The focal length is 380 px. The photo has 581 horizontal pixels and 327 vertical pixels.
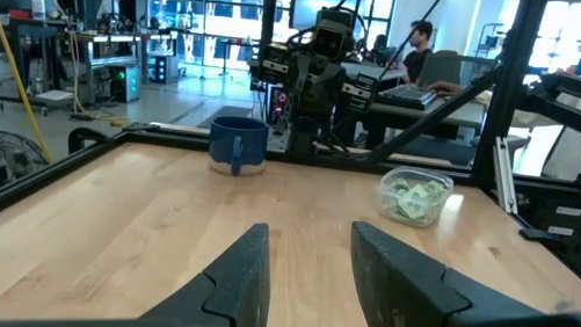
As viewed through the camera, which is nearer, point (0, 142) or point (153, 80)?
point (0, 142)

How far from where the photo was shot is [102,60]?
390.4 cm

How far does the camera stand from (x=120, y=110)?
3.693 meters

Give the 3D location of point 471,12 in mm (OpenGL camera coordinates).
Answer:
(1947, 1635, -4143)

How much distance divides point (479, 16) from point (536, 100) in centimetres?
400.0

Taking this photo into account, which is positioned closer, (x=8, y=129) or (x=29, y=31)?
(x=8, y=129)

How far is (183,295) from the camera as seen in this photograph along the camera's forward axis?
0.064 m

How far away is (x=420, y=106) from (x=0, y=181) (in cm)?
168.9

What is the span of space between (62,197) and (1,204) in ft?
0.230

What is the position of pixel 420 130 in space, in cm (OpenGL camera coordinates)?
(25.1, 6.4, -74.2)

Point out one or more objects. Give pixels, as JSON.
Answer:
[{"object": "person", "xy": [422, 41]}]

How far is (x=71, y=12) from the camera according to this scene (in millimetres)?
3716

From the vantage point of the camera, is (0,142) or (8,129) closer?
(0,142)

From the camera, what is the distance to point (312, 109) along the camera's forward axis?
732mm

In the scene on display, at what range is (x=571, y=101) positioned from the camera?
31.32 inches

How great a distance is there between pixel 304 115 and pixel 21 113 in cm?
410.7

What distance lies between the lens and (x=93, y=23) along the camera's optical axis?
12.798 ft

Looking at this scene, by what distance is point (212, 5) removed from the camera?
176.73 inches
